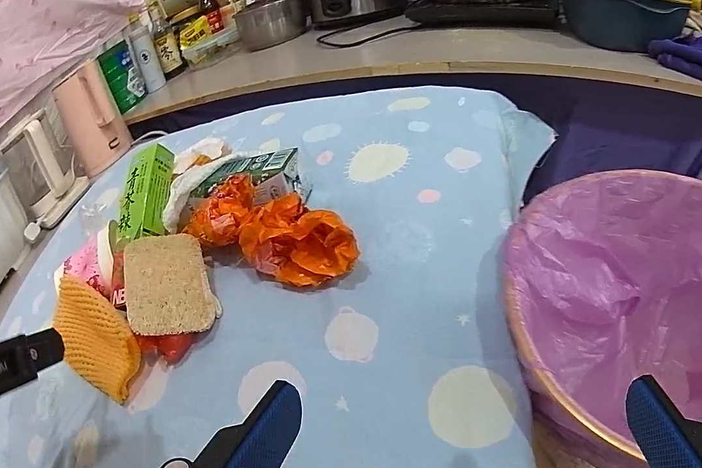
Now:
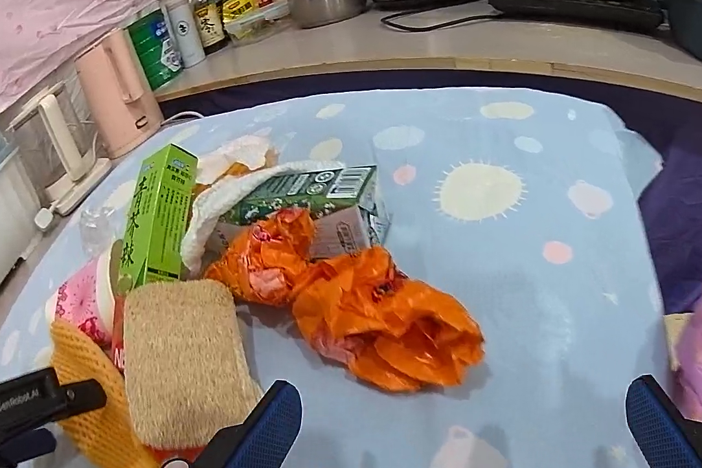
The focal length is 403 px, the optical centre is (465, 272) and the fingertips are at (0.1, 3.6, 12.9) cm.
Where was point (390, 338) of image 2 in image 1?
[297, 244]
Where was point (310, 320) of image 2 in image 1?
[250, 245]
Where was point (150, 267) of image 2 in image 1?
[144, 227]
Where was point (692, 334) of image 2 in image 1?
[514, 230]
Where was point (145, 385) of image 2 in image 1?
[139, 295]
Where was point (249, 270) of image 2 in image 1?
[211, 218]
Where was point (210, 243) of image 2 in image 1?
[183, 213]
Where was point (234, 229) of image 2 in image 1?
[200, 201]
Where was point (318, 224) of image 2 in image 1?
[257, 188]
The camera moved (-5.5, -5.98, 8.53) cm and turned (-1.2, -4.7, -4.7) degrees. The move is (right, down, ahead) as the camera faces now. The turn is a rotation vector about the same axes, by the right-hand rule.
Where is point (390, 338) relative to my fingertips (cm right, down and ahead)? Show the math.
Match in image 1: (297, 244)
Lens distortion: small
Corrected for the turn = (297, 244) rotated by (1.2, 4.7, 4.7) degrees = (337, 224)
Parallax in y = 224 - 338 = -114 px
Pixels from centre = 224 - 272 = -48 px
Depth = (focal length · move down - pixels from centre · move ahead) / parallax = (403 · (-5.98) - (-48) · 8.53) / (-114) = (-2409.94 - (-409.44)) / (-114) = -2000.5 / (-114) = 17.5 cm
Right of the camera = (x - centre x) · depth / focal length = (390 - 465) · 17.5 / 403 = -3.3 cm
Down from the camera = (y - centre y) · depth / focal length = (338 - 272) · 17.5 / 403 = 2.9 cm
Offset = (right, down, depth) - fingertips = (-3.3, 2.9, 17.5) - (0.1, 3.6, 12.9) = (-3.4, -0.7, 4.6) cm
Would the fingertips close on that exact spot? no
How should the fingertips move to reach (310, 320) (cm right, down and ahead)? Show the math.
Match in image 1: (250, 245)
Lens distortion: too large to triangulate
Depth by eye ≈ 18.4 cm
Right of the camera ≈ -7.5 cm
Down from the camera ≈ 2.3 cm
Offset = (right, down, depth) - fingertips = (-7.5, 2.3, 18.4) - (0.1, 3.6, 12.9) = (-7.6, -1.3, 5.5) cm
Would the fingertips close on that exact spot? no
